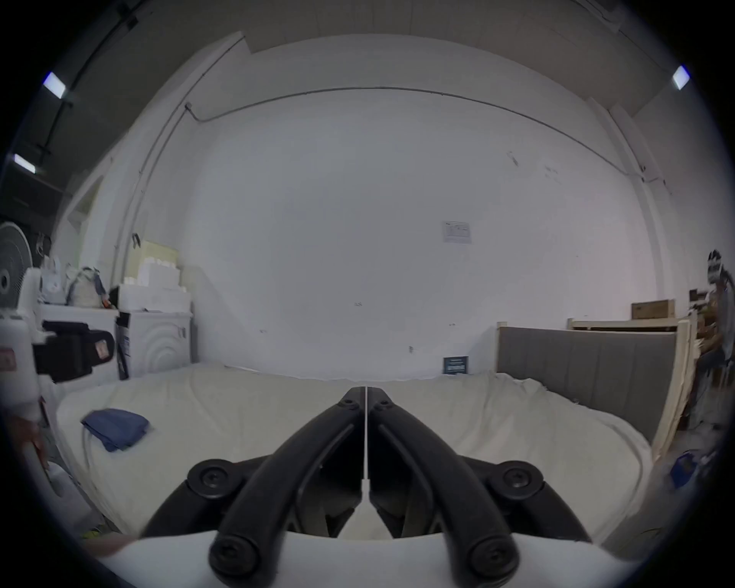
1. How far from the camera would you say the point at column 203, row 386 is?
It's roughly 2.6 ft from the lens.
2. is the point at column 463, row 391 further away than 6 ft from cam
Return a boolean.
false
3. From where this photo was taken, how far away is the point at column 495, row 271?
Roughly 4.5 ft from the viewpoint.
4. The point at column 476, row 298 — depth?
The depth is 4.5 ft.
